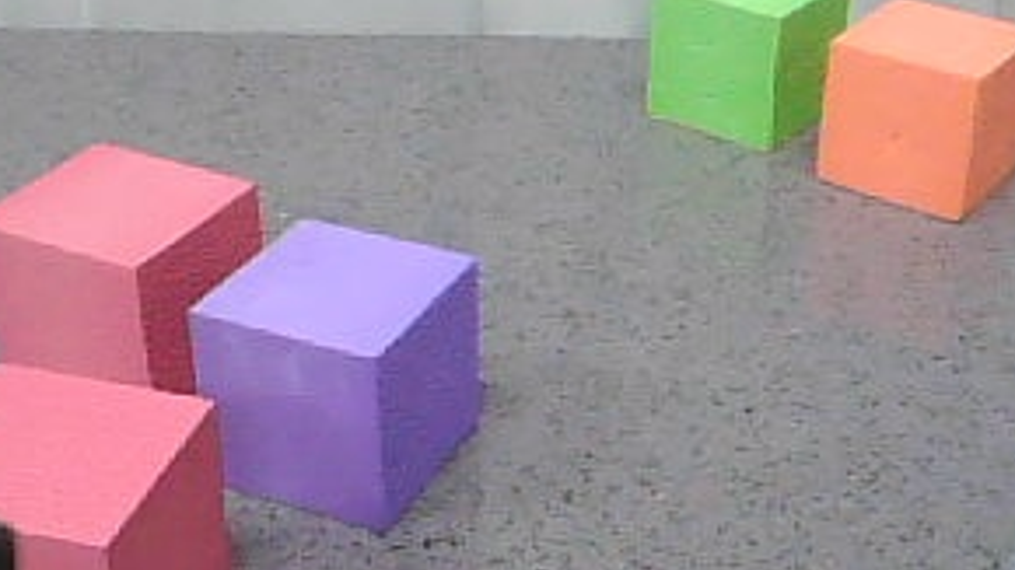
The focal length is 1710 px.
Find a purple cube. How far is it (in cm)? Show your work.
Pixel: (337, 351)
Opposite edges: (303, 505), (364, 232)
Size in the image = √((364 − 303)² + (505 − 232)²) = 280 px
Physical size ≈ 8.1 cm
Depth = focal length × physical size / size in the image = 1710 × 8.1 / 280 = 49.5 cm
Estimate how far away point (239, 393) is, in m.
0.477
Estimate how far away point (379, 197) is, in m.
0.657
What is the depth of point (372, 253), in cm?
50.0
